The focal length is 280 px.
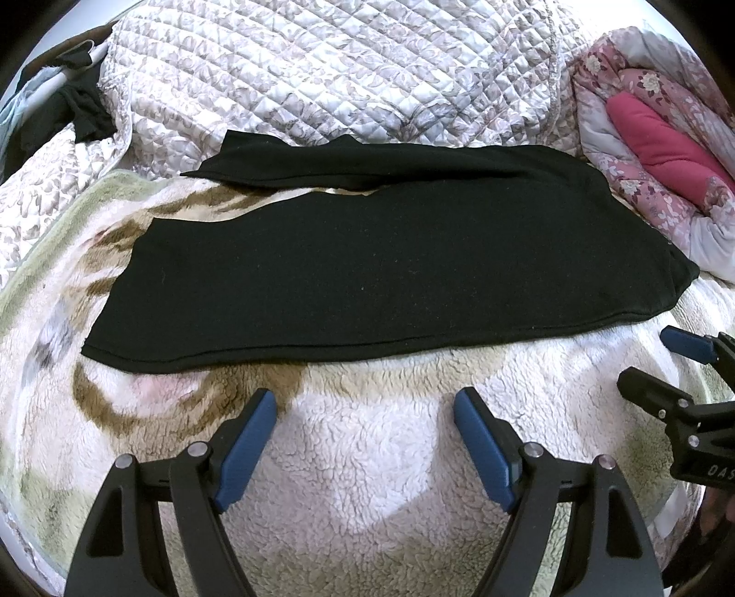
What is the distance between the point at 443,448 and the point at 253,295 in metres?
0.127

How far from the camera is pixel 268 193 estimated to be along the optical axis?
0.894ft

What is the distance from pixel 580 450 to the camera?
0.088 m

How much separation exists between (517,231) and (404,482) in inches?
7.51

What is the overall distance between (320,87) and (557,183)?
347 millimetres

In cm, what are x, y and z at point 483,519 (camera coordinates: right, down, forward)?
(4.5, 7.6, 7.9)

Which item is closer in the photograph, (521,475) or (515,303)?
(521,475)

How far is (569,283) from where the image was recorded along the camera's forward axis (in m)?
0.151

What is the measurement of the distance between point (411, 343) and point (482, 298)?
0.051m

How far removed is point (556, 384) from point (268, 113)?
1.508ft

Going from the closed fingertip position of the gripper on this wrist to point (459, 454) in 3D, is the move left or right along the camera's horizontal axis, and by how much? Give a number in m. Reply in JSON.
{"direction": "right", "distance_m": 0.038}

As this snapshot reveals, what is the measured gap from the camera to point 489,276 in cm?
15.8

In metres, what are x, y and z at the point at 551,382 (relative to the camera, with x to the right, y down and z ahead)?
(0.091, 0.032, 0.112)

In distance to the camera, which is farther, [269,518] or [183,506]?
[269,518]

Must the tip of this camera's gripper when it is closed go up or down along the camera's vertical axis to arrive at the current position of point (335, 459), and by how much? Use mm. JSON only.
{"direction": "down", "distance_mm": 20}

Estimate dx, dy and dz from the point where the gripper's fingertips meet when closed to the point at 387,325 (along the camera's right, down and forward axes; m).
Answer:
(0.012, -0.030, 0.005)

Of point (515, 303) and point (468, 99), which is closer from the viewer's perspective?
point (515, 303)

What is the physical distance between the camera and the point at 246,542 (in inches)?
2.89

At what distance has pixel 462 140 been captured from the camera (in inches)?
15.19

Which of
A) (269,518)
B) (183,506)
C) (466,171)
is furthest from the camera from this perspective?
(466,171)

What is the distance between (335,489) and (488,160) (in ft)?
1.071

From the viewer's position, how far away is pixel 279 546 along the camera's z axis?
0.074 m

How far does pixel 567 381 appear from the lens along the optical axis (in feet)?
0.366

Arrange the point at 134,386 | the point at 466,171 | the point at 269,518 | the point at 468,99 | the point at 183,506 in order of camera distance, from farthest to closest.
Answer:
the point at 468,99 → the point at 466,171 → the point at 134,386 → the point at 269,518 → the point at 183,506

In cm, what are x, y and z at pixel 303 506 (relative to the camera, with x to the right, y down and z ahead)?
(-2.2, 7.0, 8.5)

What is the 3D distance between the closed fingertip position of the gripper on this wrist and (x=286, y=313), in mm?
56

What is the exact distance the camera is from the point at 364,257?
0.174 meters
